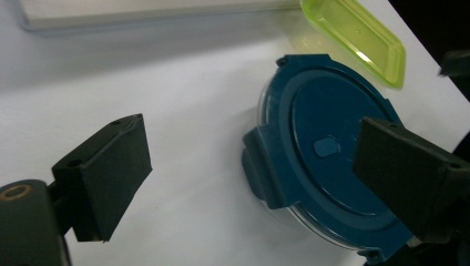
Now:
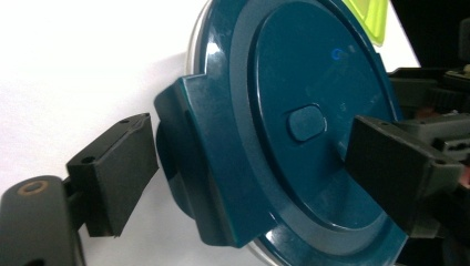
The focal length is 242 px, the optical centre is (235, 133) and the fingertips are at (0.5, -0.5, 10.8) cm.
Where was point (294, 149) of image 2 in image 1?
[318, 161]
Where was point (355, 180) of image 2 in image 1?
[363, 183]
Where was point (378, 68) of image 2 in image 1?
[388, 111]
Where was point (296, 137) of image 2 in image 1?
[319, 155]
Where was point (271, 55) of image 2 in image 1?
[302, 110]
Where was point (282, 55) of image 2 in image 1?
[309, 110]
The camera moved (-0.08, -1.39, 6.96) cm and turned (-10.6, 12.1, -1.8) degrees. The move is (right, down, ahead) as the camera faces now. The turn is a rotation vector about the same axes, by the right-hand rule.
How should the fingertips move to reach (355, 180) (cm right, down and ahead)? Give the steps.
In image 1: (363, 183)
Lens distortion: small
Without the rotation = (363, 183) rotated by (10.6, -12.1, 1.8) degrees = (301, 138)
Disparity in x = 301 - 355 = -54 px
Pixels from centre = 301 - 235 = 66 px
Depth = (focal length * move right - pixels from centre * move ahead) / disparity = (242 * (-0.08) - 66 * 6.96) / (-54) = (-19.36 - 459.36) / (-54) = -478.72 / (-54) = 8.9 cm
Right of the camera = (x - centre x) * depth / focal length = (355 - 235) * 8.9 / 242 = 4.4 cm
Down from the camera = (y - centre y) * depth / focal length = (180 - 133) * 8.9 / 242 = 1.7 cm
Offset = (right, down, depth) - fingertips = (4.4, 1.7, 8.9) - (0.5, -0.5, 10.8) = (3.9, 2.2, -1.9) cm
Between the fingers? maybe
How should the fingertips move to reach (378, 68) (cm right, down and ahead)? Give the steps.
In image 1: (388, 111)
Lens distortion: small
Without the rotation = (388, 111) rotated by (10.6, -12.1, 1.8) degrees = (329, 73)
Disparity in x = 329 - 378 = -49 px
Pixels from centre = 329 - 235 = 94 px
Depth = (focal length * move right - pixels from centre * move ahead) / disparity = (242 * (-0.08) - 94 * 6.96) / (-49) = (-19.36 - 654.24) / (-49) = -673.6 / (-49) = 13.7 cm
Right of the camera = (x - centre x) * depth / focal length = (378 - 235) * 13.7 / 242 = 8.1 cm
Down from the camera = (y - centre y) * depth / focal length = (68 - 133) * 13.7 / 242 = -3.7 cm
Offset = (right, down, depth) - fingertips = (8.1, -3.7, 13.7) - (0.5, -0.5, 10.8) = (7.6, -3.2, 2.9) cm
Between the fingers? no
